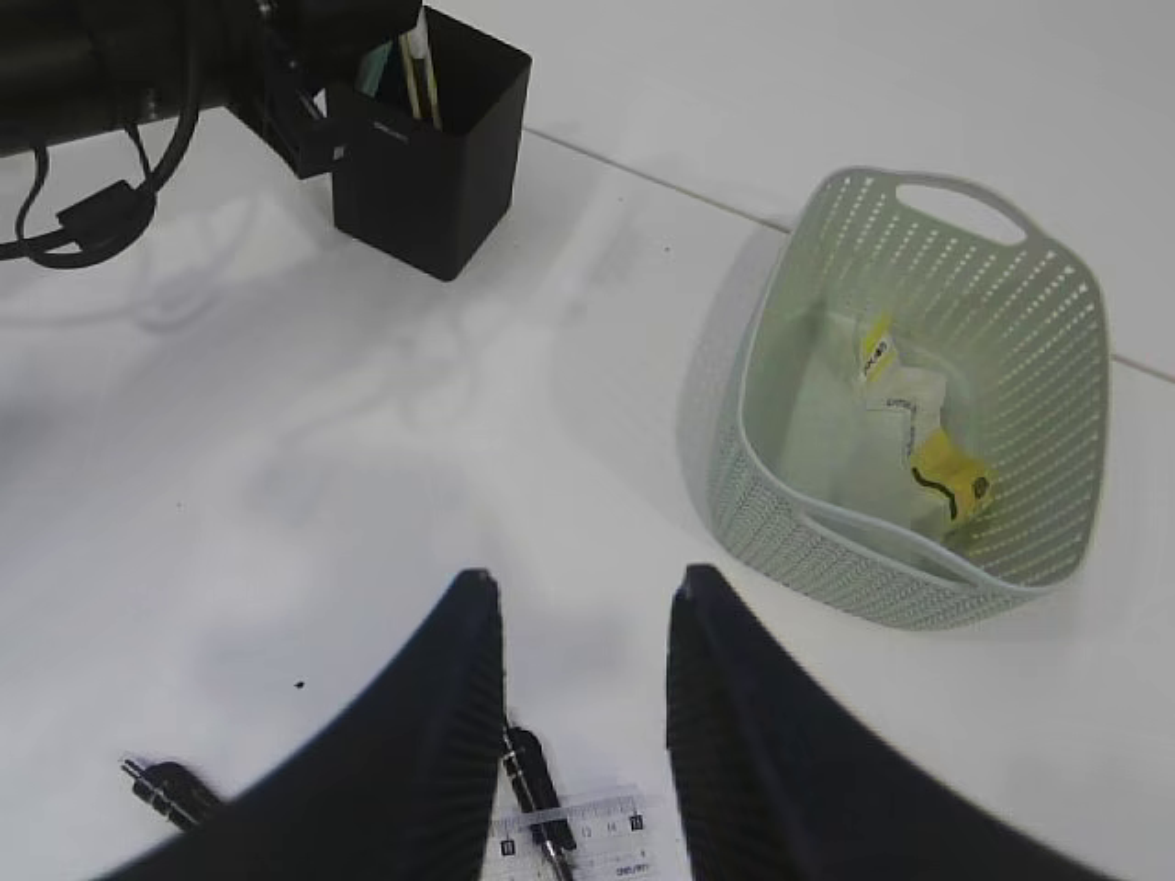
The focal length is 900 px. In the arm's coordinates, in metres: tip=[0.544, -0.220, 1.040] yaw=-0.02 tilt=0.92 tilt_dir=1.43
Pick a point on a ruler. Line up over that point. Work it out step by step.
Ruler: at (614, 830)
Spot straight below the gripper: (464, 785)
Offset right in the picture ≈ 0.057 m
Offset up in the picture ≈ -0.017 m
Picture right, in the arm's axes = (cos(yaw), sin(yaw)) = (cos(-0.02), sin(-0.02)) = (1.000, -0.020)
Picture up, in the arm's axes = (-sin(yaw), cos(yaw)) = (0.020, 1.000)
Move = offset right × picture right + offset up × picture up = 0.057 × (1.000, -0.020) + (-0.017) × (0.020, 1.000) = (0.057, -0.018) m
Target = tip + move = (0.544, -0.220) + (0.057, -0.018) = (0.601, -0.238) m
Length of the move = √(0.057² + (-0.018)²) = 0.060 m
Lined up before moving (within 0.02 m)? 0.060 ≥ 0.02, so no
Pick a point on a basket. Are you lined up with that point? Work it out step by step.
Basket: at (1005, 320)
Spot straight below the gripper: (464, 785)
Offset right in the picture ≈ 0.274 m
Offset up in the picture ≈ 0.225 m
Picture right, in the arm's axes = (cos(yaw), sin(yaw)) = (cos(-0.02), sin(-0.02)) = (1.000, -0.020)
Picture up, in the arm's axes = (-sin(yaw), cos(yaw)) = (0.020, 1.000)
Move = offset right × picture right + offset up × picture up = 0.274 × (1.000, -0.020) + 0.225 × (0.020, 1.000) = (0.279, 0.220) m
Target = tip + move = (0.544, -0.220) + (0.279, 0.220) = (0.823, 0.000) m
Length of the move = √(0.279² + 0.220²) = 0.355 m
Lined up (within 0.02 m)? 0.355 ≥ 0.02, so no
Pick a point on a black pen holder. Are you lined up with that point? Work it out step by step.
Black pen holder: at (423, 193)
Spot straight below the gripper: (464, 785)
Offset right in the picture ≈ -0.034 m
Offset up in the picture ≈ 0.265 m
Picture right, in the arm's axes = (cos(yaw), sin(yaw)) = (cos(-0.02), sin(-0.02)) = (1.000, -0.020)
Picture up, in the arm's axes = (-sin(yaw), cos(yaw)) = (0.020, 1.000)
Move = offset right × picture right + offset up × picture up = -0.034 × (1.000, -0.020) + 0.265 × (0.020, 1.000) = (-0.029, 0.266) m
Target = tip + move = (0.544, -0.220) + (-0.029, 0.266) = (0.515, 0.046) m
Length of the move = √((-0.029)² + 0.266²) = 0.268 m
Lined up (within 0.02 m)? 0.268 ≥ 0.02, so no
